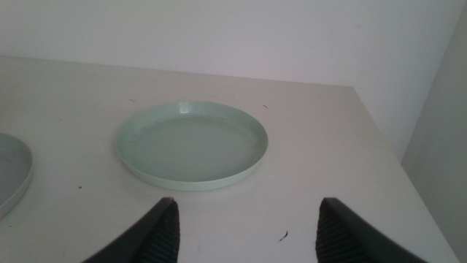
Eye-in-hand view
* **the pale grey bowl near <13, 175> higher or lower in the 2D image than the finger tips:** Higher
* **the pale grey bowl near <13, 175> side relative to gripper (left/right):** Left
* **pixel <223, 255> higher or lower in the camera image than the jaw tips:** Lower
